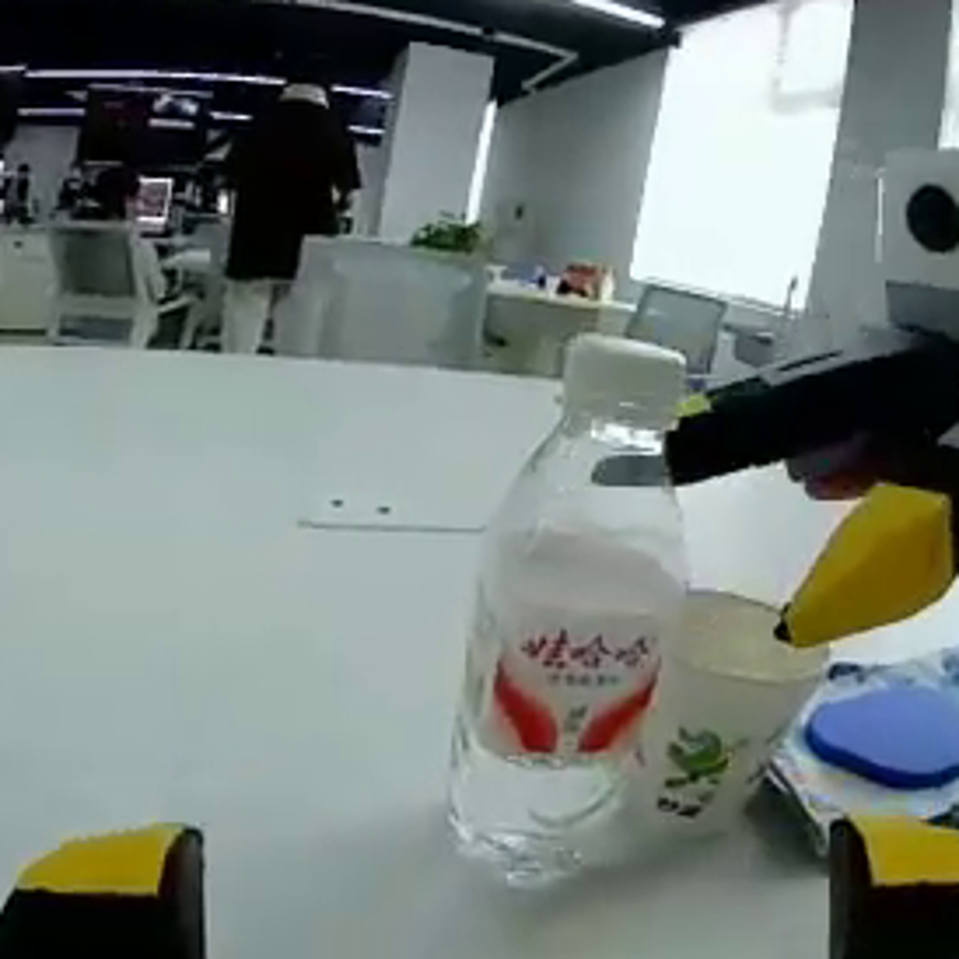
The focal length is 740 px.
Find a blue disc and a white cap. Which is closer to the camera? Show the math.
Blue disc: pixel (908, 740), depth ~ 30.8 cm
White cap: pixel (614, 376), depth ~ 17.7 cm
Compare the depths: 17.7 < 30.8
Closer to the camera: white cap
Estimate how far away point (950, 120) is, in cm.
233.2
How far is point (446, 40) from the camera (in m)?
5.24
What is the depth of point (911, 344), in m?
0.22
